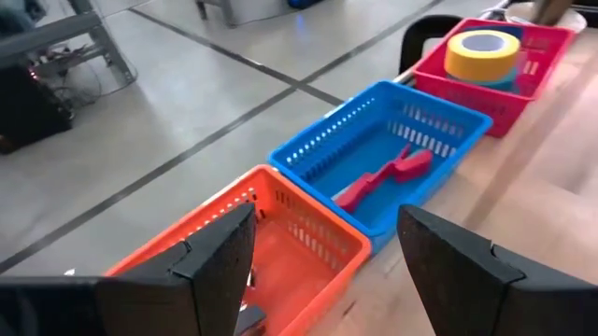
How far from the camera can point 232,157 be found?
1.683 metres

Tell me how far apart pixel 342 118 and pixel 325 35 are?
2.627 m

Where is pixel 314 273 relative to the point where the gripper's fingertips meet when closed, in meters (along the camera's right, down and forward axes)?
(0.000, 0.059, 0.121)

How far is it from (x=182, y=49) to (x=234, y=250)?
3.282 meters

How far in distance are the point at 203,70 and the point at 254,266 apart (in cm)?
258.6

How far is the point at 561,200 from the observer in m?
0.245

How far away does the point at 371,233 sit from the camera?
0.606 ft

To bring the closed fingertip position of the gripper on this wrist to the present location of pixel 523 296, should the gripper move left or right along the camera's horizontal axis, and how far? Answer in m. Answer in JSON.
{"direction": "right", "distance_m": 0.030}

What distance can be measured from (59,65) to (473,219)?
3158 millimetres

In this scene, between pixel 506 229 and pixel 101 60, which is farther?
pixel 101 60

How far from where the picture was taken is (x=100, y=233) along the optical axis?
1.442 meters

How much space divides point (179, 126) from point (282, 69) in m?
0.879

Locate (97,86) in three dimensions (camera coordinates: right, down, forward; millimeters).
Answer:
(-1731, -723, 2550)

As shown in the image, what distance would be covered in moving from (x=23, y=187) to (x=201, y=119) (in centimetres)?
110.8

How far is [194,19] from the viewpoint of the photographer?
3.503m

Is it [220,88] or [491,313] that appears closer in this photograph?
[491,313]

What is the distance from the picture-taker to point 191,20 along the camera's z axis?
137.73 inches

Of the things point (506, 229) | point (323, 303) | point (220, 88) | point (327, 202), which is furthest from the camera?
point (220, 88)

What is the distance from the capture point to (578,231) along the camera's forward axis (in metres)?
0.226

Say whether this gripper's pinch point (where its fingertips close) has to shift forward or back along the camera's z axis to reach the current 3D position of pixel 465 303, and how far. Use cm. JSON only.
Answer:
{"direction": "back", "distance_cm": 3.9}

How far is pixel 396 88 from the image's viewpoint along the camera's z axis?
29.2 cm

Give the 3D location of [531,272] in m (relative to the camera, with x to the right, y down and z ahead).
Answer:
(0.047, 0.021, 0.061)

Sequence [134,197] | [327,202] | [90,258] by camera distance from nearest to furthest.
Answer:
1. [327,202]
2. [90,258]
3. [134,197]

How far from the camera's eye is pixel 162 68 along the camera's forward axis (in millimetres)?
2672

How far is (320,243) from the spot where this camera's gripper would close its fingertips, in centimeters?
11.9

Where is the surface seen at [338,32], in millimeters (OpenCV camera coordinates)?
(331, -1224, 2654)

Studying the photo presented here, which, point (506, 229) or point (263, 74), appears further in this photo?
point (263, 74)
